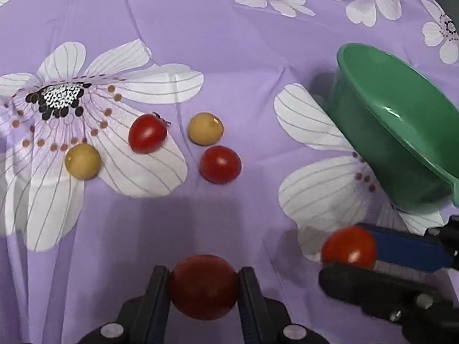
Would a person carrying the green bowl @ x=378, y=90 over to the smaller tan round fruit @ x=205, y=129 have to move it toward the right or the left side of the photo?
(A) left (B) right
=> A
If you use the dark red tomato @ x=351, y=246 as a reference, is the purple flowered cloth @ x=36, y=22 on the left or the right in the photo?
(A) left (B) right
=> A
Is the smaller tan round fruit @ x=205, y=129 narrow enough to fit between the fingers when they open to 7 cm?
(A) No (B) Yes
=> B
